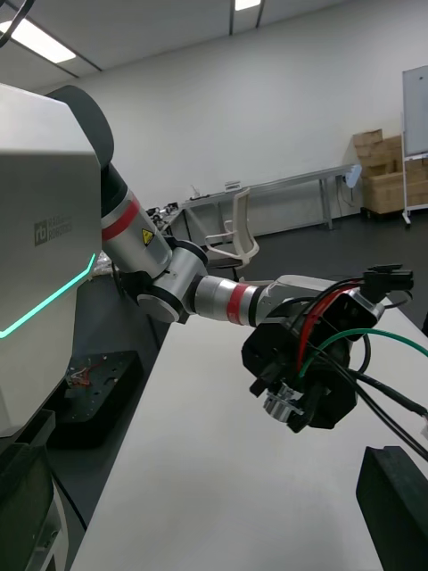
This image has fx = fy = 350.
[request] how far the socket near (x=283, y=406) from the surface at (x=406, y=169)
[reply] It's about 475.9 centimetres.
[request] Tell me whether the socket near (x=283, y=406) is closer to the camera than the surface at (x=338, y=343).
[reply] yes
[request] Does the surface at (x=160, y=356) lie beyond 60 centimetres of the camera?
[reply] yes
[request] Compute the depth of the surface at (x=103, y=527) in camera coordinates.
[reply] It's roughly 56.6 centimetres from the lens.
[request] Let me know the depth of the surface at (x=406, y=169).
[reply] Depth: 417.0 centimetres.
